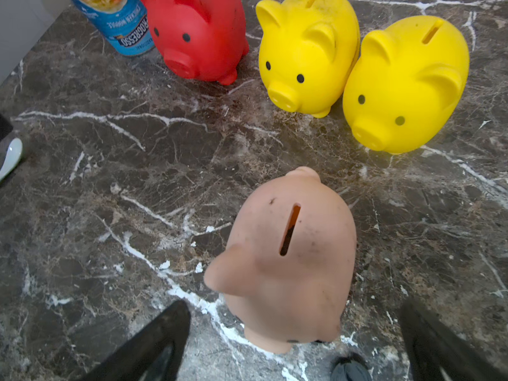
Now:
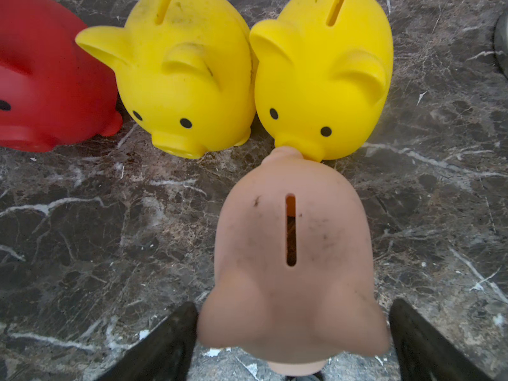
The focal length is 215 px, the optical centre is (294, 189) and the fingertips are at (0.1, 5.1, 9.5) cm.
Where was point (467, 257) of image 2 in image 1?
[495, 265]
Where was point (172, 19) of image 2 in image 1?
[317, 6]
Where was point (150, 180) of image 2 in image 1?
[245, 123]
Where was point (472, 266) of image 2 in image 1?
[497, 275]
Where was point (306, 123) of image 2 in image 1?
[386, 111]
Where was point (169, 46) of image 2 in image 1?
[311, 22]
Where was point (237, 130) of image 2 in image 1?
[329, 98]
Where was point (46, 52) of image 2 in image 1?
[221, 12]
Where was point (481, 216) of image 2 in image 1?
out of view
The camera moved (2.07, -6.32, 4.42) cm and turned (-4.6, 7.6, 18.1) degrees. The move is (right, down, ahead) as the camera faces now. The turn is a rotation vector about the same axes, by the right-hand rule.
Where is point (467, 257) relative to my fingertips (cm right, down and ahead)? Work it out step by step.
Same point in image 1: (495, 265)
Lens distortion: small
Without the rotation = (495, 265) rotated by (4.6, -7.6, -18.1) degrees = (454, 186)
Parallax in y = 186 - 257 = -71 px
Pixels from centre = 186 - 189 = -3 px
Depth = (focal length * move down - pixels from centre * move ahead) / parallax = (215 * (-6.32) - (-3) * 4.42) / (-71) = (-1358.8 - (-13.26)) / (-71) = -1345.54 / (-71) = 19.0 cm
Right of the camera: about 15.4 cm
Down from the camera: about 5.6 cm
Offset = (right, down, depth) - fingertips = (15.4, 5.6, 19.0) - (0.1, 5.1, 9.5) = (15.3, 0.5, 9.5) cm
Between the fingers? no
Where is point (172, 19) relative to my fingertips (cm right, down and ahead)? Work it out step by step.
Same point in image 1: (317, 6)
Lens distortion: small, but non-square pixels can throw off triangulation
Depth by eye: about 13.1 cm
Right of the camera: about -7.4 cm
Down from the camera: about -9.7 cm
Offset = (right, down, depth) - fingertips = (-7.4, -9.7, 13.1) - (0.1, 5.1, 9.5) = (-7.5, -14.8, 3.6) cm
Between the fingers? no
